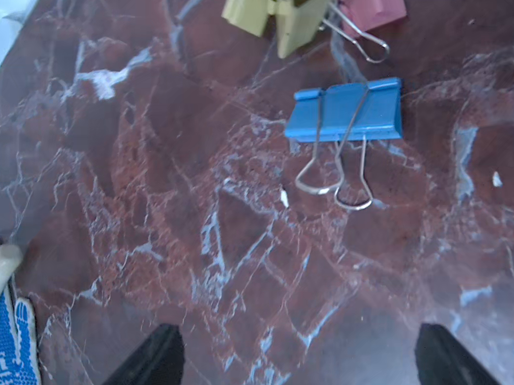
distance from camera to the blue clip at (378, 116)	14.0 cm.
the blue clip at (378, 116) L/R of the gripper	Right.
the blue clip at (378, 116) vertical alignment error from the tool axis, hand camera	Up by 3.6 cm.
